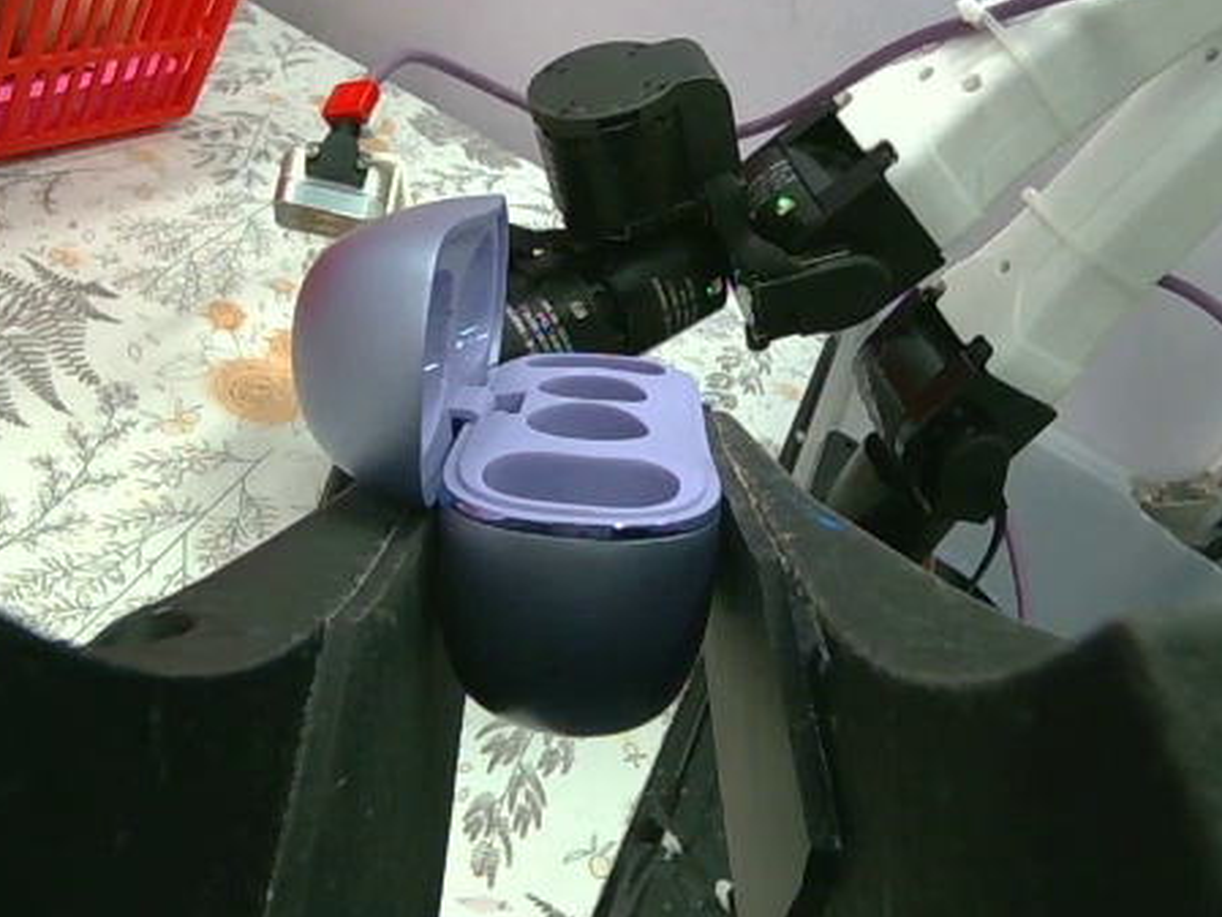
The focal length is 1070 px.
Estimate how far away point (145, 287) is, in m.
0.525
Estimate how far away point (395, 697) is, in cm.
8.8
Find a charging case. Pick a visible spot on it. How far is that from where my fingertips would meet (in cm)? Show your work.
Where the fingertips would meet: at (586, 430), depth ≈ 14.9 cm
Charging case: at (567, 469), depth ≈ 10.3 cm
Forward = object depth − fingertip depth = 10.3 − 14.9 = -4.6 cm
Right of the fingertips ≈ -0.1 cm
Down from the fingertips ≈ -0.2 cm
Distance = √(forward² + right² + down²) = √((-4.6)² + (-0.1)² + (-0.2)²) = 4.6 cm
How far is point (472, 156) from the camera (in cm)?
79.0
